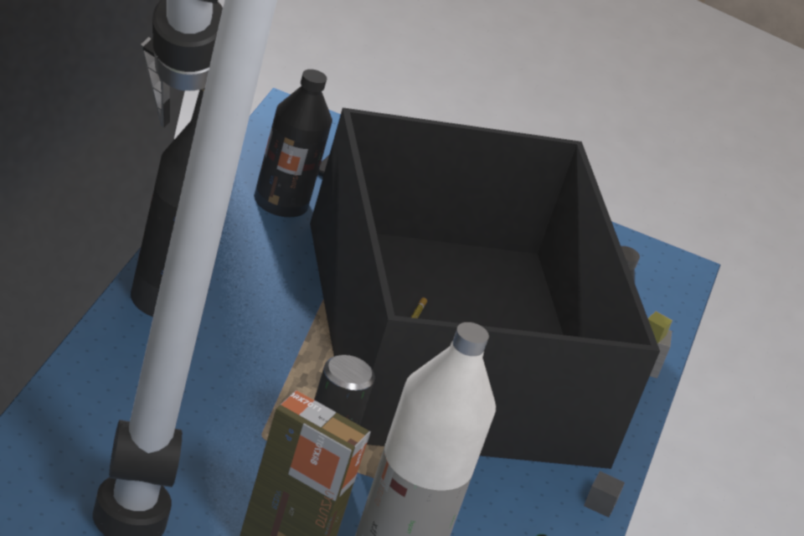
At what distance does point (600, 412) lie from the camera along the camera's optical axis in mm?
2255

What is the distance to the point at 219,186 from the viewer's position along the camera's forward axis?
1.830 m

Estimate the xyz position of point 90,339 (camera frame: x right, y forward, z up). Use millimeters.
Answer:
(-337, 2261, -77)

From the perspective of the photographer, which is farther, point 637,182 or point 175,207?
point 637,182

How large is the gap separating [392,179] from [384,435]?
401 mm

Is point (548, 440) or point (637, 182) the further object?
point (637, 182)

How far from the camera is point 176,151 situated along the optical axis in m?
2.218

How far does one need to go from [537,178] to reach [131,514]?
76.5cm

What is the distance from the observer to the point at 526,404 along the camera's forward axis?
7.326 feet

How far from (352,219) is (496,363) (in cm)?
26.2

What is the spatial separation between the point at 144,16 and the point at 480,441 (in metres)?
0.824

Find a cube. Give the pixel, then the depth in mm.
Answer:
[659,325], 2429 mm

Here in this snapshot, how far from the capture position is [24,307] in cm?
250.5

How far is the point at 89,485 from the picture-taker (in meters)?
2.077

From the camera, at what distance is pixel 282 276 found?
2443mm

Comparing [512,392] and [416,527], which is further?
[512,392]

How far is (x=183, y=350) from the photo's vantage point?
1.919m

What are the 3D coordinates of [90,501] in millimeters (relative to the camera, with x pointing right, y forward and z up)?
(-307, 2060, -230)
